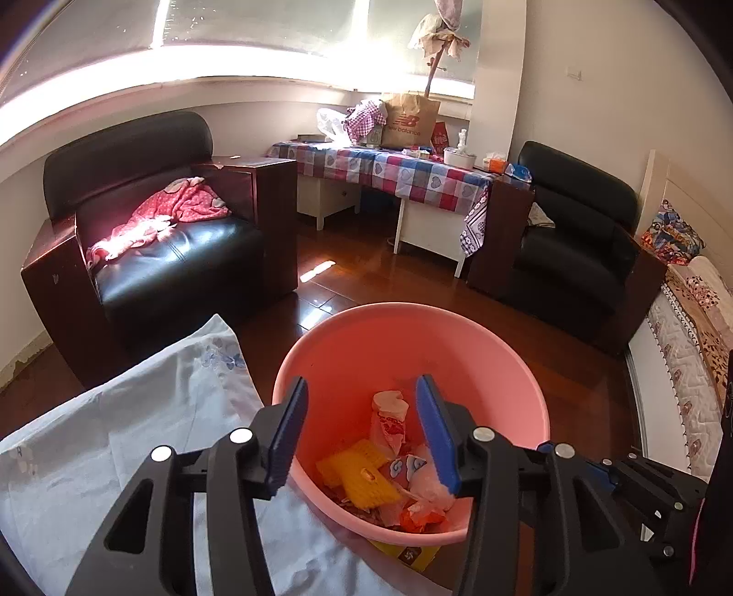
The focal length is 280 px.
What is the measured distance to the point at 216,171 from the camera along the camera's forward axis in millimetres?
836

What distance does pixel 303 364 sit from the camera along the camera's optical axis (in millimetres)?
227

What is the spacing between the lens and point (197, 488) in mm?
61

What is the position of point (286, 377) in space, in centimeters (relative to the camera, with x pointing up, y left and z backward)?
(-4.9, 5.8, -20.1)

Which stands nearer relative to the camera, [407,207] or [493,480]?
[493,480]

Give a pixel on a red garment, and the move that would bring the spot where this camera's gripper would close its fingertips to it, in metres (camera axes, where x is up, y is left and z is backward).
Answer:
[170, 215], offset (0.380, 0.701, -0.670)

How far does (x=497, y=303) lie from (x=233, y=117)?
1.655 metres

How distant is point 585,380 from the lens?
0.876 meters

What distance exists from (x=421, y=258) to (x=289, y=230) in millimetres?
791

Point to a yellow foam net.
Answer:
[367,482]

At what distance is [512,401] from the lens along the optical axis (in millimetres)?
234

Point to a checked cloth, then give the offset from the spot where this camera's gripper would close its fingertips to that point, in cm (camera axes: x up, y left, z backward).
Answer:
(394, 169), offset (69.7, -14.1, -107.2)

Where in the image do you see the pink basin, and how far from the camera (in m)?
[527,389], 0.217 m

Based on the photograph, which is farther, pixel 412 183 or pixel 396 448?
pixel 412 183

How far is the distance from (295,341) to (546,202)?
1395 millimetres

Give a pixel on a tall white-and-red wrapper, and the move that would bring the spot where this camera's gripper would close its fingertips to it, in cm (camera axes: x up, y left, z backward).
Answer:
[390, 422], offset (-10.1, -3.1, -19.8)

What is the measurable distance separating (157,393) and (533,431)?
1.094 ft

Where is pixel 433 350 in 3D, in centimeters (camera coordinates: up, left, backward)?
(-4.3, -7.6, -30.4)

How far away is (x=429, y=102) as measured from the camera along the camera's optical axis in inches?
49.58

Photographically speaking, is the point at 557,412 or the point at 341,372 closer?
the point at 341,372

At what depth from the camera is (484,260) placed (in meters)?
1.155

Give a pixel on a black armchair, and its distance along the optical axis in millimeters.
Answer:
(151,247), 667 millimeters

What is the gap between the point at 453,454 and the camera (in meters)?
0.072
